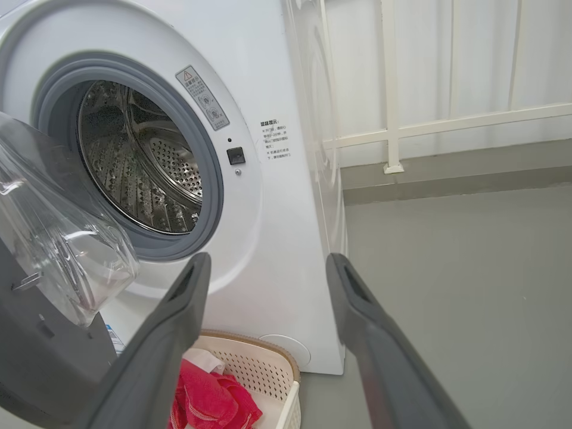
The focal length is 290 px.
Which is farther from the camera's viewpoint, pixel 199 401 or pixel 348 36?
pixel 348 36

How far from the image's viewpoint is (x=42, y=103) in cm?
40.4

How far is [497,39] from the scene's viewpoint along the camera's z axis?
1.06 m

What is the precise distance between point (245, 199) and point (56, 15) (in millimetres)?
324

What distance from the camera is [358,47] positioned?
1.14m

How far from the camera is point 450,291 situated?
70.9 centimetres

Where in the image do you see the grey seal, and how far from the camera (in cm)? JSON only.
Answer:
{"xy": [215, 196], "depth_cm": 41.8}

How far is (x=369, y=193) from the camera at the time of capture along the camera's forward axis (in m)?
1.19

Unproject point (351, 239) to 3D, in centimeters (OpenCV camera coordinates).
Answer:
(21.7, 8.7, 100.0)

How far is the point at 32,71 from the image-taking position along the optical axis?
0.38 meters

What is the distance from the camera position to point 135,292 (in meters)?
0.53

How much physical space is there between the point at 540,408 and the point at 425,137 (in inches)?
41.55

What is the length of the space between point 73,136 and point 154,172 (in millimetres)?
319

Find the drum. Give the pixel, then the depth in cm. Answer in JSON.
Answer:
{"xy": [146, 173], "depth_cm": 79.2}

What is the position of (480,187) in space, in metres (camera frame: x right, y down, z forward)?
(0.678, -0.092, 1.091)

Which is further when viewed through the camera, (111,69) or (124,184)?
(124,184)

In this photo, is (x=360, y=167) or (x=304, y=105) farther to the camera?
(x=360, y=167)

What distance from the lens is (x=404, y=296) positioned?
2.367 ft

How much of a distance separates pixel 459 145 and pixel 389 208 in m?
0.43
